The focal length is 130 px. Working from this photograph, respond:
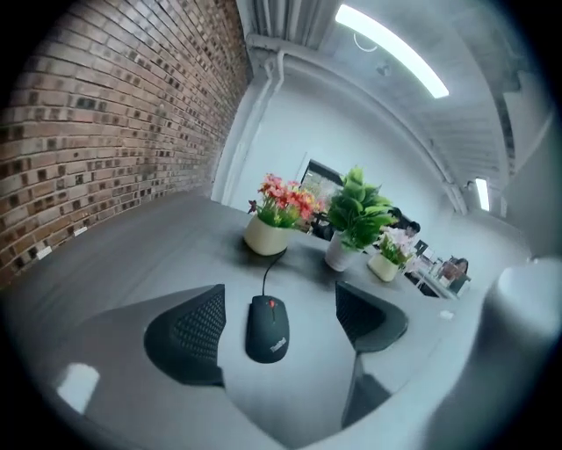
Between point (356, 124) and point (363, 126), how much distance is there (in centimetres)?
12.8

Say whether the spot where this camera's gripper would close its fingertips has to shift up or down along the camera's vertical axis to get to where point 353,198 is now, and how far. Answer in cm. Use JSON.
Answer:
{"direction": "up", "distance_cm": 12.1}

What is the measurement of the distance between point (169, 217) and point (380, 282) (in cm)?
77.8

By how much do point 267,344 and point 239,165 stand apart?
2007mm

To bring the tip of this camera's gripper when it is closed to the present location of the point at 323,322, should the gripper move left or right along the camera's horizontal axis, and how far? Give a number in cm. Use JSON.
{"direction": "right", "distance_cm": 7.3}

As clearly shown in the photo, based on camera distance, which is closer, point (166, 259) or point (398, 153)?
point (166, 259)

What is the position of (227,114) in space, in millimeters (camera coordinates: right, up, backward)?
(-755, 1494, -1462)

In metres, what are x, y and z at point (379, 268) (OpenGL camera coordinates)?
(0.409, -0.194, -0.468)

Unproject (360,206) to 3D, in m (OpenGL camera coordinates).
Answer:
(0.209, 0.044, -0.324)

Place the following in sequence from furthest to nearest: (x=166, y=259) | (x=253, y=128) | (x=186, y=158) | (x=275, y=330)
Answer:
(x=253, y=128), (x=186, y=158), (x=166, y=259), (x=275, y=330)

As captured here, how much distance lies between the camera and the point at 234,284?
0.234 m

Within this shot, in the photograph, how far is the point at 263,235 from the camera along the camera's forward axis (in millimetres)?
313

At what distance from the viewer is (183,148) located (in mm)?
1015

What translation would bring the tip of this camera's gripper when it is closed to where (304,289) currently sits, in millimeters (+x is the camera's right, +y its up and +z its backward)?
(44, -107, -183)

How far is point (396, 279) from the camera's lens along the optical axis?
524 millimetres

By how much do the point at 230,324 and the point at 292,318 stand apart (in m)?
0.110

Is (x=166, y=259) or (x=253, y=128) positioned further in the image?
(x=253, y=128)

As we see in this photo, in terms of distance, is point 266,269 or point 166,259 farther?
point 266,269

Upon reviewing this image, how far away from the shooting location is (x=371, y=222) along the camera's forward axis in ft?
1.166

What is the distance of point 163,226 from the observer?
269mm

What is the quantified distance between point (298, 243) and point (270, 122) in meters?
2.030

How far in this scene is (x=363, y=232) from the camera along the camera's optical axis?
0.366m

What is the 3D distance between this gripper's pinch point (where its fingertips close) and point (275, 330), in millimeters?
110

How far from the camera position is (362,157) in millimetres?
2014

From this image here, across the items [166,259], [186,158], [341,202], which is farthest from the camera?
[186,158]

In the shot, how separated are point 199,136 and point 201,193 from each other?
839 mm

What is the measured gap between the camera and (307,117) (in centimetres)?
173.4
